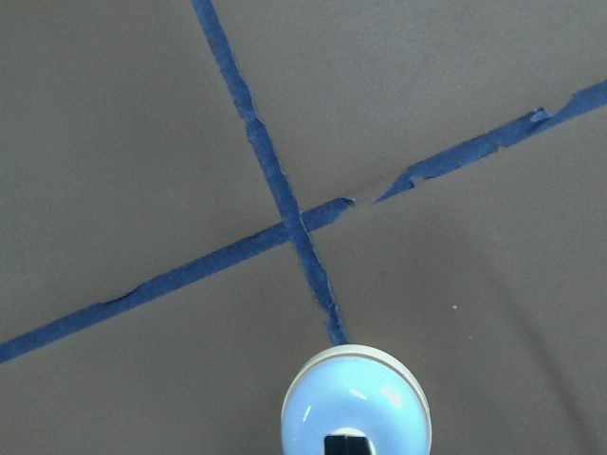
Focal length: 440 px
Check if the surface at (185, 62) is closer to camera than the surface at (445, 287). (Y/N)
N
Check whether the distance from the camera to the surface at (21, 255) exceeds 47 centimetres. (Y/N)
N
The surface at (104, 19) vs the surface at (482, 241): is the first one farther from the camera? (Y/N)
Y
